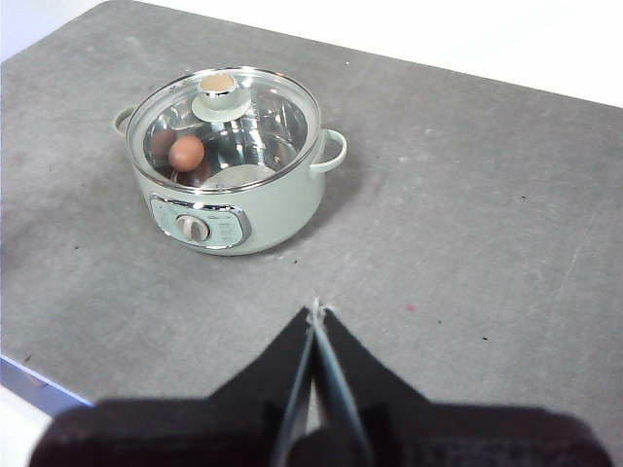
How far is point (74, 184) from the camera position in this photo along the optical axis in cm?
66.6

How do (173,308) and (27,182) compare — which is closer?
(173,308)

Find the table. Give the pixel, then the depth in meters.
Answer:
(468, 223), 0.607 meters

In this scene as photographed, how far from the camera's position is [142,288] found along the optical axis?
0.554 meters

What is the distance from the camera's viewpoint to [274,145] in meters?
0.624

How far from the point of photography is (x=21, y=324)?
0.524 m

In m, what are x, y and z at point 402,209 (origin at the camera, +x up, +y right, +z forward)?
(0.032, 0.119, 0.627)

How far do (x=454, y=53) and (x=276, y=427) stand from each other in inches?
34.13

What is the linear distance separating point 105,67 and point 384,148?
57.2cm

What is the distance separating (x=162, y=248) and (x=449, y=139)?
1.545ft

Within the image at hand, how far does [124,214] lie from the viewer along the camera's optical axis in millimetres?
628

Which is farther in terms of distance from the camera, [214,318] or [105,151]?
[105,151]

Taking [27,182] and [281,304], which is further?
[27,182]

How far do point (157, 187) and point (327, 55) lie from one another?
20.59 inches

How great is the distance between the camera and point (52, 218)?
62.6 cm

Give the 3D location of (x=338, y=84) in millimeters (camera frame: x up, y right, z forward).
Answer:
(274, 35, 812)

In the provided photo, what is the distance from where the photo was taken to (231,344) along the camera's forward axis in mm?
507

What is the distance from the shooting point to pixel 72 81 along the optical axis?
2.718 feet
